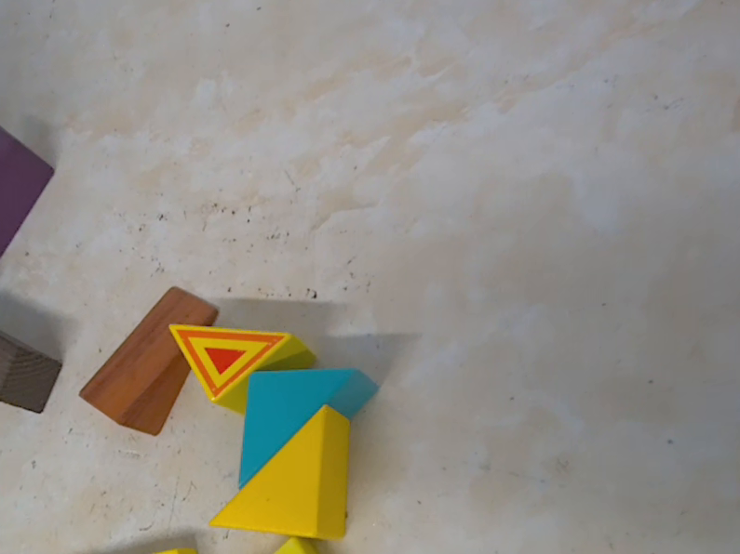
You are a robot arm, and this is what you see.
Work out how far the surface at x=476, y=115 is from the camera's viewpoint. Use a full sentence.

Looking through the camera, the surface at x=476, y=115 is about 262mm away.

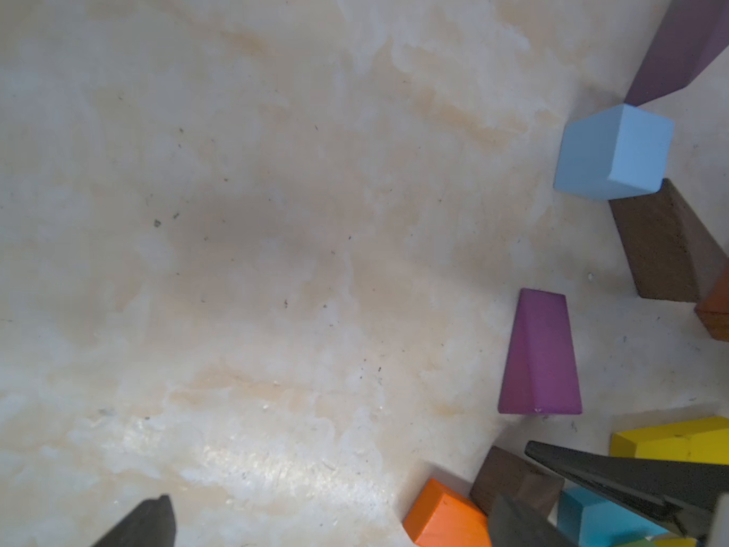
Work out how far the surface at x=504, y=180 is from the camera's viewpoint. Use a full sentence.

Looking through the camera, the surface at x=504, y=180 is about 188mm away.

